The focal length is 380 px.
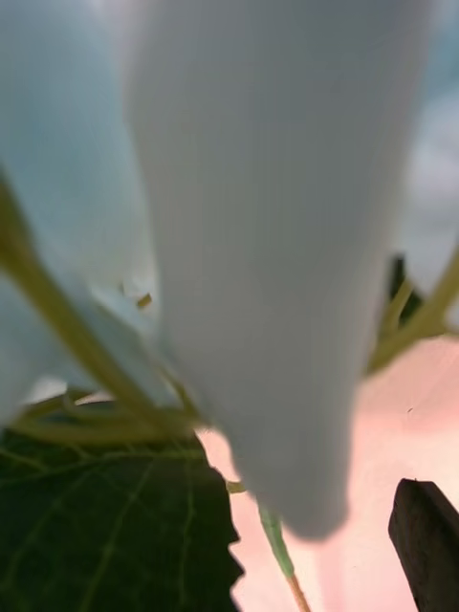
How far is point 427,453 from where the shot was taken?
12.9 cm

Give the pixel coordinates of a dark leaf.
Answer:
(105, 526)

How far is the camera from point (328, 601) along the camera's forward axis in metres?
0.145

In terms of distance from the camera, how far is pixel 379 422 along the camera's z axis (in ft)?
0.417

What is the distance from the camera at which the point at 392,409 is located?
4.96 inches

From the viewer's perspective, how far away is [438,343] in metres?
0.125

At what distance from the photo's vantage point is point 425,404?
12.5 cm

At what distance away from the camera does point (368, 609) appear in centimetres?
14.6

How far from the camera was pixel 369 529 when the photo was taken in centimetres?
13.8
